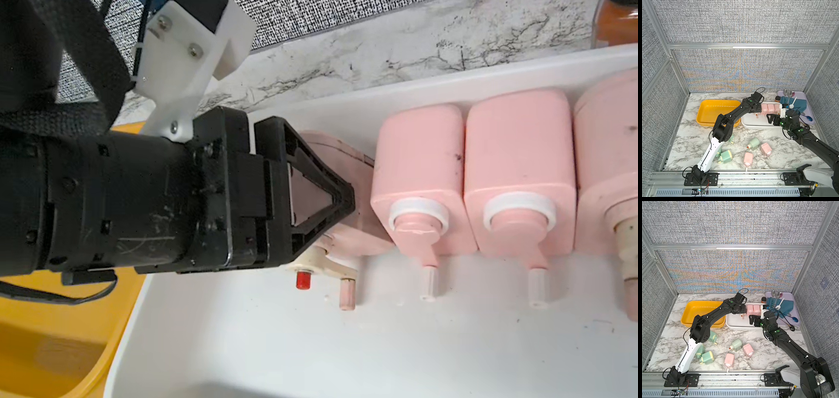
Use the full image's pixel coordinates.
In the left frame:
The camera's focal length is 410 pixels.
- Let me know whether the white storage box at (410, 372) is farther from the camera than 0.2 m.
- yes
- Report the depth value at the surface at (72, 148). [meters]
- 0.147 m from the camera.
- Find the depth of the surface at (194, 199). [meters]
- Depth: 0.178 m.
